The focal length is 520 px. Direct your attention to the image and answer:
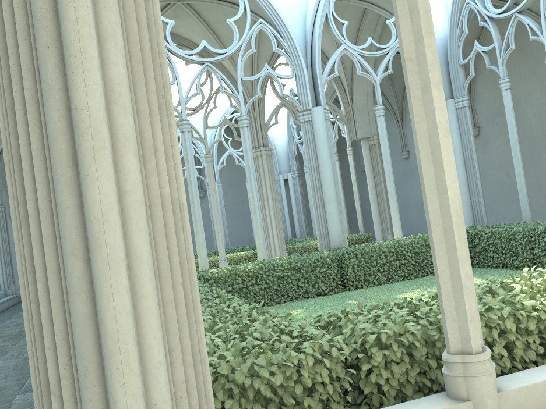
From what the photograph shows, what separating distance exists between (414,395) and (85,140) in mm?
2207

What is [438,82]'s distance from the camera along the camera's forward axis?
262 centimetres

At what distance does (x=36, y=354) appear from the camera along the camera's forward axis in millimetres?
2044

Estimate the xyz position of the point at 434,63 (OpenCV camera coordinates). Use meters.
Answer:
(0.82, -0.72, 2.63)

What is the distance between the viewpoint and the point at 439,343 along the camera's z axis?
2946 millimetres

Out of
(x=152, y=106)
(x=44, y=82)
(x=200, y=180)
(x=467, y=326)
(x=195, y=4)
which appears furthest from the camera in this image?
(x=200, y=180)

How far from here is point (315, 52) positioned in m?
11.6

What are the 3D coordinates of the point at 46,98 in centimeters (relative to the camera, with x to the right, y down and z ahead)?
(-87, -41, 198)

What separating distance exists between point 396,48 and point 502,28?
642cm

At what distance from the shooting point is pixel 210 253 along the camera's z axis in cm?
2277

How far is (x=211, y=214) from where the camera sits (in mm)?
24043

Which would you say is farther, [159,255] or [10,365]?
[10,365]

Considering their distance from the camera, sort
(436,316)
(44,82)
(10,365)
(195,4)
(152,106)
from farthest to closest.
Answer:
(195,4), (10,365), (436,316), (152,106), (44,82)

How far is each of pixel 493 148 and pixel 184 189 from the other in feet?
57.1

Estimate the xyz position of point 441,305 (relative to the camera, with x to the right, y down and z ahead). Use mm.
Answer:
(859, 512, 2623)

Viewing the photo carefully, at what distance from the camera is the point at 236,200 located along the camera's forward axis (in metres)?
28.7

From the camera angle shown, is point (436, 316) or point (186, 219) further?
point (436, 316)

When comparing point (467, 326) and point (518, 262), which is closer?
point (467, 326)

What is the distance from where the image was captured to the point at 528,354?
311cm

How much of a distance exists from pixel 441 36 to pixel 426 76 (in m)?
11.6

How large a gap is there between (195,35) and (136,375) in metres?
14.6

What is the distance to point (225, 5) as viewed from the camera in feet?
41.8

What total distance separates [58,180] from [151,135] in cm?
41
